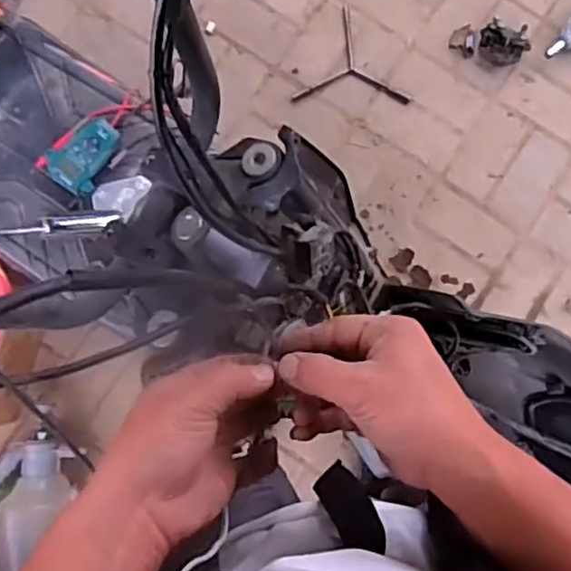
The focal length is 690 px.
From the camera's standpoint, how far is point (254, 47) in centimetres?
143.5

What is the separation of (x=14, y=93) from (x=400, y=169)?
0.739 meters

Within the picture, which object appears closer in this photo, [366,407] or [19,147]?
[366,407]

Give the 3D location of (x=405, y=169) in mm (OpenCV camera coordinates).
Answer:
(250, -241, 1421)

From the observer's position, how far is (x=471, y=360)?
92.1cm

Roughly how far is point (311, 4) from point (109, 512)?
1.279 meters

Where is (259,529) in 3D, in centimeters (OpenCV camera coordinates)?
(-1.8, 17.5, 50.8)

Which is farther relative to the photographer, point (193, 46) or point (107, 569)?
point (193, 46)

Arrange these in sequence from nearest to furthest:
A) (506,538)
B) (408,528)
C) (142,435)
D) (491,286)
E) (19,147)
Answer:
(506,538) < (142,435) < (408,528) < (19,147) < (491,286)

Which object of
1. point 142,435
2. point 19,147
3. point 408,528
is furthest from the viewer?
point 19,147

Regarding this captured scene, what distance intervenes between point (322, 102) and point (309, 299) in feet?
2.733

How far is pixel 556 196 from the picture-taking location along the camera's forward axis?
139.8 centimetres

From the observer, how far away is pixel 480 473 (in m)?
0.358

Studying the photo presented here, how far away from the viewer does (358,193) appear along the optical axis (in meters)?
1.430

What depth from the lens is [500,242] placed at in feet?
4.550

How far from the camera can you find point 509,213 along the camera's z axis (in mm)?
1401

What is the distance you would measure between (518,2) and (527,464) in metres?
1.328

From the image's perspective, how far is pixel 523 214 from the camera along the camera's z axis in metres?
1.401

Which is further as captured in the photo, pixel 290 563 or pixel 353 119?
pixel 353 119

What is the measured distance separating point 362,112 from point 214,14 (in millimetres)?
375

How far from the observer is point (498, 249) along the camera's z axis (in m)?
1.387

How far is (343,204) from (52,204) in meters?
0.543

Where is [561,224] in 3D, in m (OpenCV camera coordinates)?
(0.568, -0.125, 1.393)
